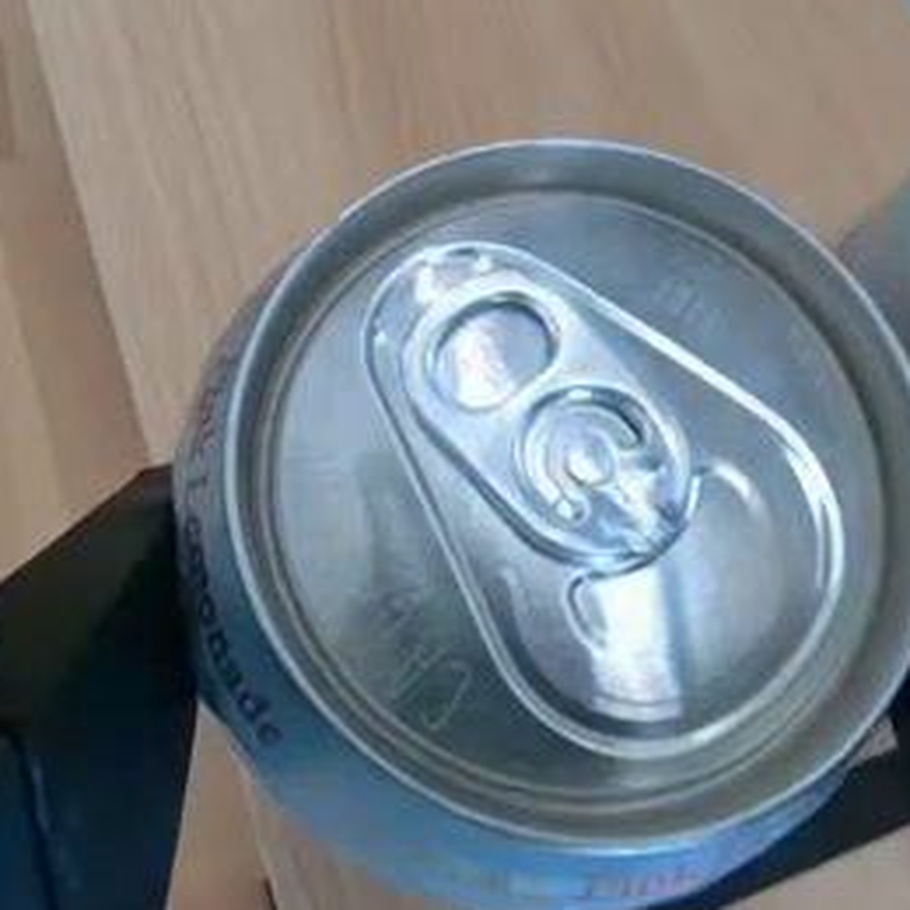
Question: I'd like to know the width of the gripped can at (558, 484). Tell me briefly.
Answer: Best guess: 5.4 cm.

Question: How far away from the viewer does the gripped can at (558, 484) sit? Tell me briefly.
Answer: Looks like 8.0 cm.

